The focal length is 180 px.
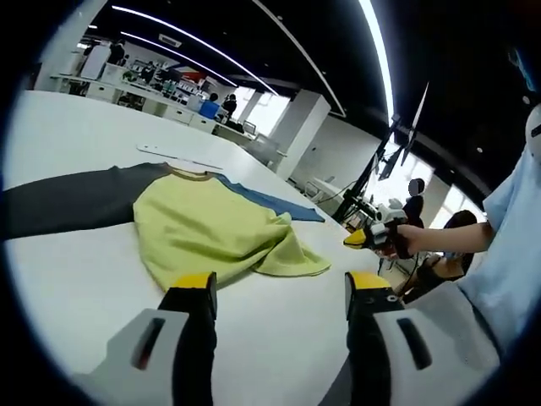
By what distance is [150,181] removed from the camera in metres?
0.264

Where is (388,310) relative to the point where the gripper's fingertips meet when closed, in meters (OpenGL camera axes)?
(0.054, -0.002, 0.065)

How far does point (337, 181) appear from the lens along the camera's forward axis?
15.828 feet

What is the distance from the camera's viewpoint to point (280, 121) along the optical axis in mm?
4568

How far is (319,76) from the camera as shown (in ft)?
10.003

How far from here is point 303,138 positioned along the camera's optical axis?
446.4 centimetres

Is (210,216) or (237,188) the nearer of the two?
(210,216)

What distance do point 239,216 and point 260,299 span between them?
185 millimetres

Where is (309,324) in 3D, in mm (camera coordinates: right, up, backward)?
(40, -168, -191)

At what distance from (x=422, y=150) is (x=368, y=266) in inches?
181.92

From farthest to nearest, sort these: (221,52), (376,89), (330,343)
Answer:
(221,52)
(376,89)
(330,343)

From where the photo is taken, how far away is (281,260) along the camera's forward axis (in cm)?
28.1

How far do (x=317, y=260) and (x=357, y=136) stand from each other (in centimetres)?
518.9

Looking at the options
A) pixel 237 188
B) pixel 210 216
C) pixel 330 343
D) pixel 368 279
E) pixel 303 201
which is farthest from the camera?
pixel 303 201

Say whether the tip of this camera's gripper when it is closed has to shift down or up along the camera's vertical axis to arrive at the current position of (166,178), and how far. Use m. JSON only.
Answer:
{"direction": "up", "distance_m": 0.091}

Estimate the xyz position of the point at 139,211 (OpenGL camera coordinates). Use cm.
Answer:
(-19.1, -1.9, -18.7)

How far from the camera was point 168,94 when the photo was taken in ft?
13.060

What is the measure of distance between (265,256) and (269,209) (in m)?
0.191

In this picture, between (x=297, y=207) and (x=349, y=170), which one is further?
(x=349, y=170)

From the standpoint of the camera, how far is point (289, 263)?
29.3 cm

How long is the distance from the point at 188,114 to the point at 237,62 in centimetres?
350.9

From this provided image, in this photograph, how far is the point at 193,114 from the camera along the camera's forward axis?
200.3cm

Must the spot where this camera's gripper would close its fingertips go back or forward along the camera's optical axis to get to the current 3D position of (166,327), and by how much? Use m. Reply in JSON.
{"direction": "back", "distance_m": 0.078}

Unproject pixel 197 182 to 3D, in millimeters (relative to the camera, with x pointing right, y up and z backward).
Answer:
(-185, 35, -372)

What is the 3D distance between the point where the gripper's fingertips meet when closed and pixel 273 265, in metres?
0.148

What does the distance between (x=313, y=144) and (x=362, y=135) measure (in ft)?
5.020

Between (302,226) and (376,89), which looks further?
(376,89)
